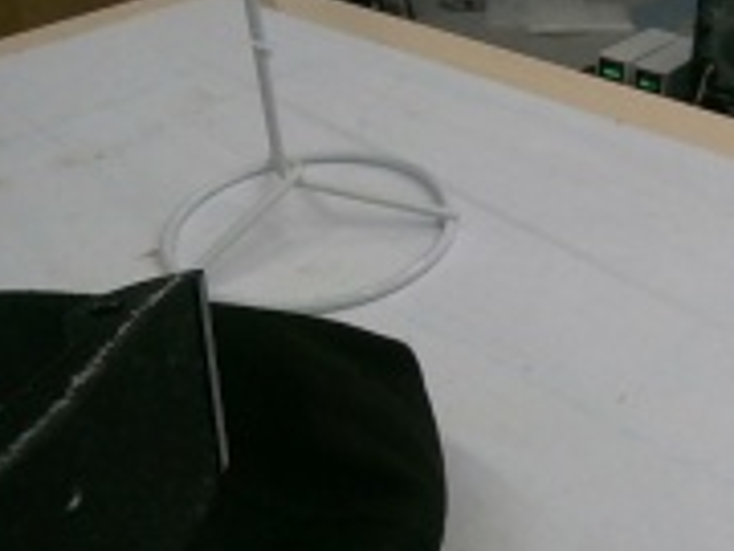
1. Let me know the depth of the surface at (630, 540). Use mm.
Approximately 263 mm.
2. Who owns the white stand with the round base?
I can't tell from the photo who owns the stand.
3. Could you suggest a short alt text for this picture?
White ring-based stand on a white tabletop, with dark fabric-like material in front
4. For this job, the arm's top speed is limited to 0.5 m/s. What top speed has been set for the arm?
0.5 m/s
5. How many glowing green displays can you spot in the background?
Two
